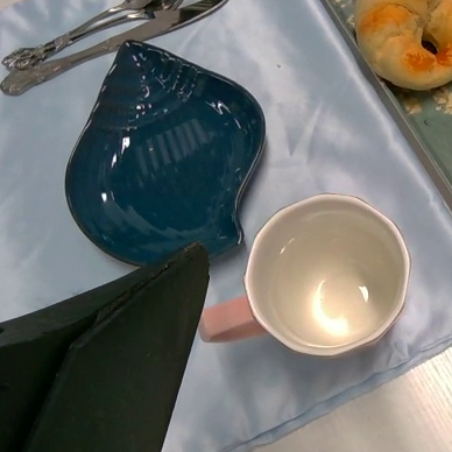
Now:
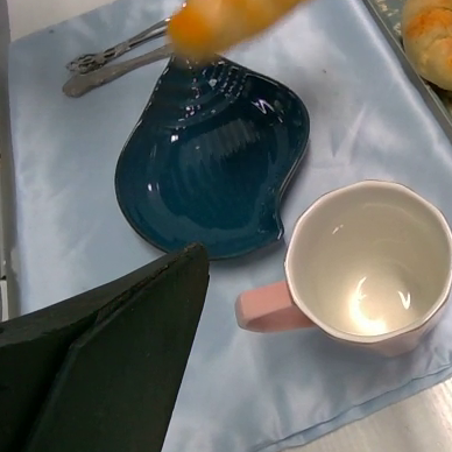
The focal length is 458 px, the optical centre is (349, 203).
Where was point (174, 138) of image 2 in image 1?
[125, 139]
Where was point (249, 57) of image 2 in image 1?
[200, 52]
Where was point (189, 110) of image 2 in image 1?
[139, 109]
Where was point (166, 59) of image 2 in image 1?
[112, 55]
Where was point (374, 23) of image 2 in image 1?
[327, 15]
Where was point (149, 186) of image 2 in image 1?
[102, 191]
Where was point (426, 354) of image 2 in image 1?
[387, 350]
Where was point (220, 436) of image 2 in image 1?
[190, 439]
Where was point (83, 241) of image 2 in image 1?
[35, 251]
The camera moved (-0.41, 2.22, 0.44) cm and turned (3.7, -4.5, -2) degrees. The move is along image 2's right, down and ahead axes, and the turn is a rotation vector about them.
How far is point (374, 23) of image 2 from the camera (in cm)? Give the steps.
Same point in image 1: (327, 15)
Lens distortion: small
With the camera's turn undone = (327, 15) rotated by (-3.7, 4.5, 2) degrees = (369, 49)
Disparity in y = 49 − 23 = 26 px
Pixels from centre = 49 − 203 = -154 px
Depth = (focal length × move down − pixels from centre × move ahead) ÷ disparity = (458 × 2.22 − (-154) × 0.44) ÷ 26 = (1016.76 − (-67.76)) ÷ 26 = 1084.52 ÷ 26 = 41.7 cm
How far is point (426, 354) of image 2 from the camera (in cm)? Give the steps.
Same point in image 1: (387, 350)
Lens distortion: small
With the camera's turn undone = (387, 350) rotated by (-3.7, 4.5, 2) degrees = (419, 387)
Disparity in y = 387 − 354 = 33 px
Pixels from centre = 387 − 203 = 184 px
Depth = (focal length × move down − pixels from centre × move ahead) ÷ disparity = (458 × 2.22 − 184 × 0.44) ÷ 33 = (1016.76 − 80.96) ÷ 33 = 935.8 ÷ 33 = 28.4 cm
